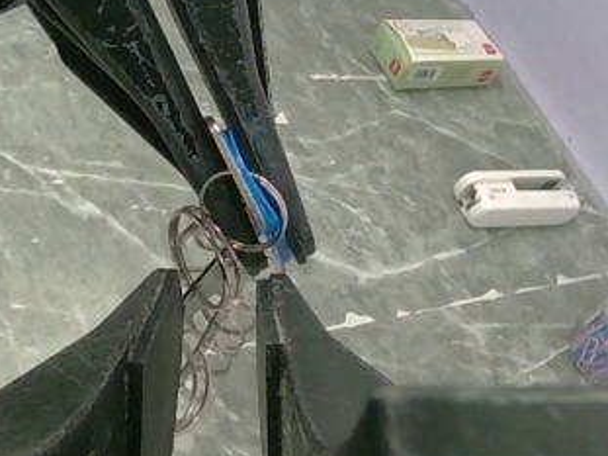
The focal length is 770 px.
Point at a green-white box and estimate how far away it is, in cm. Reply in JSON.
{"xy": [419, 51], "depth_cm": 66.1}
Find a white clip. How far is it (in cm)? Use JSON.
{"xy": [497, 198], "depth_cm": 59.0}
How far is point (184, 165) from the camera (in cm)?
15.0
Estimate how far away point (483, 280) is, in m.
0.569
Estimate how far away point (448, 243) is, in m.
0.581
